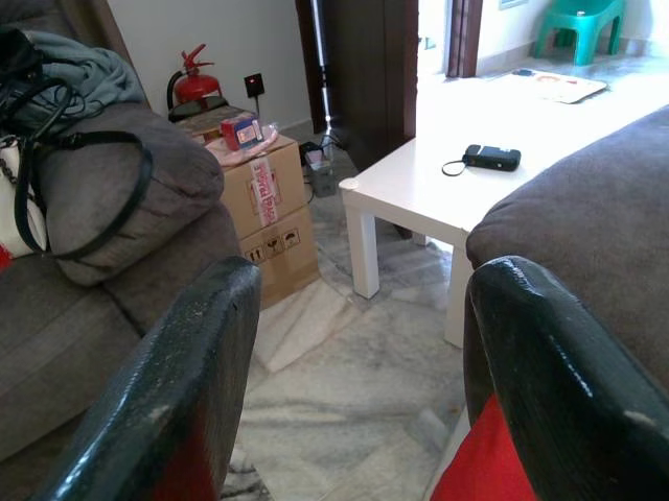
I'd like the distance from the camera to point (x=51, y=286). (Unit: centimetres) Looks like 64.2 cm.
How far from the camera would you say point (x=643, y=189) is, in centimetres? Point (x=643, y=189) sits about 43.8 cm away.
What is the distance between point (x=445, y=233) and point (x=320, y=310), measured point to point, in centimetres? It's about 44.5 cm.
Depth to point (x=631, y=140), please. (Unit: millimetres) Depth: 538 mm.
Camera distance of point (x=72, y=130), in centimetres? Roughly 79.6 cm.
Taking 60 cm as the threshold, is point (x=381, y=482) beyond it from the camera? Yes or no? Yes
